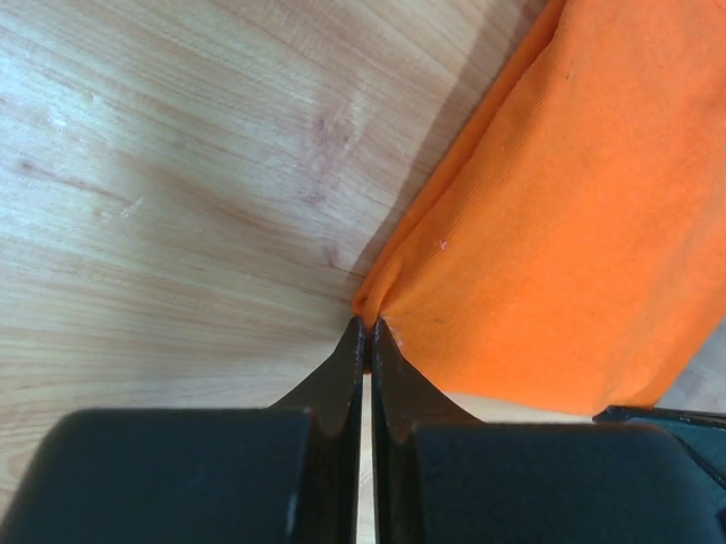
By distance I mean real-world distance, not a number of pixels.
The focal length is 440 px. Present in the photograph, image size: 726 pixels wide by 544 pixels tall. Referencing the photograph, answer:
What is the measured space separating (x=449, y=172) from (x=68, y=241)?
10.6 centimetres

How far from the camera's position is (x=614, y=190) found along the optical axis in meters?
0.165

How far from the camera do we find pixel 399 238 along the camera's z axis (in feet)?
0.470

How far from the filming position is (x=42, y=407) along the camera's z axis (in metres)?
0.117

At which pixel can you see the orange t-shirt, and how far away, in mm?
(567, 227), 163 mm

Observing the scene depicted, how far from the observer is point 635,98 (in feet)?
0.489

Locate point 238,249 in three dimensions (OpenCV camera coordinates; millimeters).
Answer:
(-37, -7, 123)

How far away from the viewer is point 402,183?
137 mm

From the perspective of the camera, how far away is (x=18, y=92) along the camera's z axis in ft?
0.293

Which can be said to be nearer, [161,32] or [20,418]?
[161,32]

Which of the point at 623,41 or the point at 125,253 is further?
the point at 623,41

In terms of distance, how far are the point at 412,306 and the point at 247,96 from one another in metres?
0.081

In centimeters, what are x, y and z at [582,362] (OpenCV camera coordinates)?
(9.8, 4.0, 20.4)

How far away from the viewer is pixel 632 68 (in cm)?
14.3

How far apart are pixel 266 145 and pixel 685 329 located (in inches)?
9.25

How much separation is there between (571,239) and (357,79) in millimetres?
101

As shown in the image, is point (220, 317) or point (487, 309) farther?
point (487, 309)

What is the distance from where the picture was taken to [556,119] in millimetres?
139
